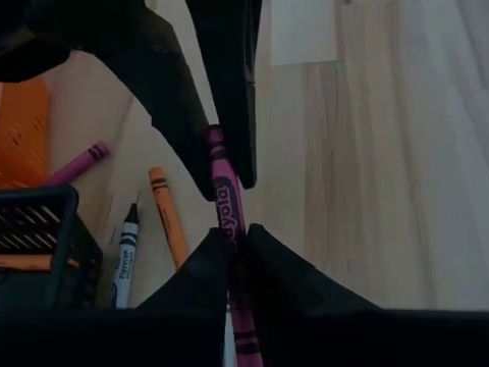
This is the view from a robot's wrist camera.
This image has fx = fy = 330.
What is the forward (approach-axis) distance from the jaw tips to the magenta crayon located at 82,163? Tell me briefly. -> Estimated 10.1 centimetres.
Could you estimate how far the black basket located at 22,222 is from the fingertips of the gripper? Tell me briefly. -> I'd put it at 11.0 centimetres.
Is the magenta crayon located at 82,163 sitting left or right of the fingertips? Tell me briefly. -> I'm going with left.
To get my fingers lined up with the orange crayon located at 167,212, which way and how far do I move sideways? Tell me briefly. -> Should be 3.0 centimetres left.
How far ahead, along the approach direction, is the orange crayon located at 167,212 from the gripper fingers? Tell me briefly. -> Still 6.2 centimetres.
